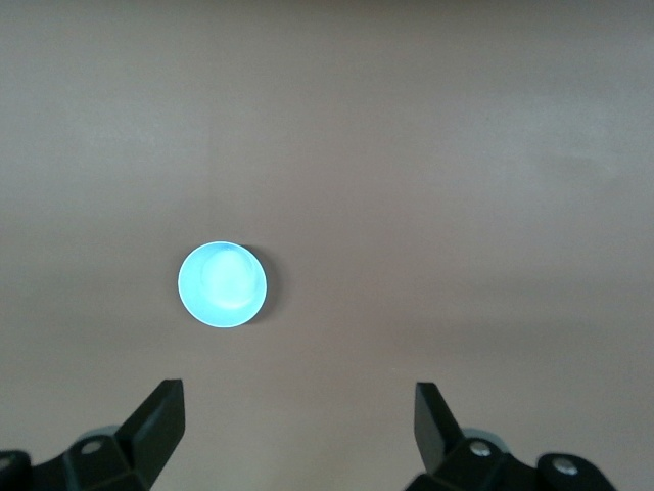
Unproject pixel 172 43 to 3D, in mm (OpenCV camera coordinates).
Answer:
(-213, -276, 531)

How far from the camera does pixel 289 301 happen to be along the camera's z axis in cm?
58.1

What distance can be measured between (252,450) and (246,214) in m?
0.37

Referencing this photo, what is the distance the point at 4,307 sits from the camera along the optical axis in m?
0.58

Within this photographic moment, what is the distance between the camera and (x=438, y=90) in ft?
1.77

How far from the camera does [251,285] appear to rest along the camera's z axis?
0.58 metres

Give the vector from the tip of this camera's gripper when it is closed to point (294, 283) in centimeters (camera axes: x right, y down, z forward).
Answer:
(-4.0, -0.6, 41.4)

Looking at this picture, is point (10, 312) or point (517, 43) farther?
point (10, 312)

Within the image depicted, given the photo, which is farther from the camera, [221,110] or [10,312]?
[10,312]

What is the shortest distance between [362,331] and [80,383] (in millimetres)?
436

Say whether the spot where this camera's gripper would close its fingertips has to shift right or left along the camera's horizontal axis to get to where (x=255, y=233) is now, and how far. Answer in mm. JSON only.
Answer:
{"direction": "left", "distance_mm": 95}

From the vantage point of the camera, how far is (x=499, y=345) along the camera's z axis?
588 millimetres

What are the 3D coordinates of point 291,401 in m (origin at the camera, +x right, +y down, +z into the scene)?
(-0.058, 0.235, 0.601)

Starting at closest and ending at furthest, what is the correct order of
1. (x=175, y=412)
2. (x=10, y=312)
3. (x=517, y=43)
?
(x=175, y=412), (x=517, y=43), (x=10, y=312)

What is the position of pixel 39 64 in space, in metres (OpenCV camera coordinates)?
(-0.396, -0.248, 0.535)

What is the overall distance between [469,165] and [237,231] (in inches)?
13.43

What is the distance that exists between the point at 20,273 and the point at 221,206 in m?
0.31

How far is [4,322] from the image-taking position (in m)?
0.58

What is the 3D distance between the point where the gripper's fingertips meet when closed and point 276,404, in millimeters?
479

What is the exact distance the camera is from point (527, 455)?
608 millimetres

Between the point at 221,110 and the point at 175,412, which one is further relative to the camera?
the point at 221,110

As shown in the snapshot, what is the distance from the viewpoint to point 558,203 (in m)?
0.56

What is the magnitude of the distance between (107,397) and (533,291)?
66.1 centimetres

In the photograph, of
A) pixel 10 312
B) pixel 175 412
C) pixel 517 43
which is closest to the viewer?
pixel 175 412

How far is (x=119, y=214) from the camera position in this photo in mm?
564

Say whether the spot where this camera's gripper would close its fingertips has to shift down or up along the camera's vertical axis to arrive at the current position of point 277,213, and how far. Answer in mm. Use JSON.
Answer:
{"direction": "up", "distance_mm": 108}

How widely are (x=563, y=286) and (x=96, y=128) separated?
705mm
